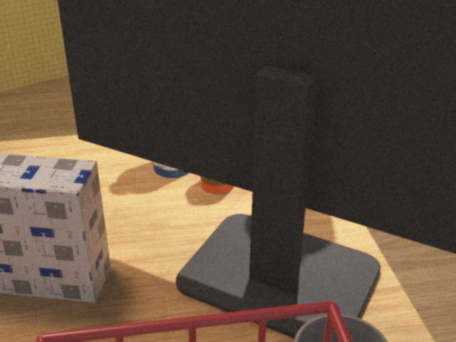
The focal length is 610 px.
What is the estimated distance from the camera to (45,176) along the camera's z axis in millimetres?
658

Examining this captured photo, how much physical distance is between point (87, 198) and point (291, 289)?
25.8 cm

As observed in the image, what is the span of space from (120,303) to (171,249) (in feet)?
0.364

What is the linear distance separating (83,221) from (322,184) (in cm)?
26.0

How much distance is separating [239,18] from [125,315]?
1.173 feet

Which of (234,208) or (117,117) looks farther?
(234,208)

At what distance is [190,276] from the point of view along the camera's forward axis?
0.745m

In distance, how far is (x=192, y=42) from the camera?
643mm

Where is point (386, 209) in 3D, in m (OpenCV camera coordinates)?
(0.164, 0.040, 0.632)

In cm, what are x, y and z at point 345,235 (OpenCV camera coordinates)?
(15.9, 8.8, 82.8)

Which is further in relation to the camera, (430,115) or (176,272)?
(176,272)

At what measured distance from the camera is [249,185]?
27.73 inches

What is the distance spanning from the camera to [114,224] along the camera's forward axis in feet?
2.770

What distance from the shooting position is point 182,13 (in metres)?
0.631

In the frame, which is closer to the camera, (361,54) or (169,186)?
(361,54)

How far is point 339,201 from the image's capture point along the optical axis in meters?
0.656

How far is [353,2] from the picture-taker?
0.541 m
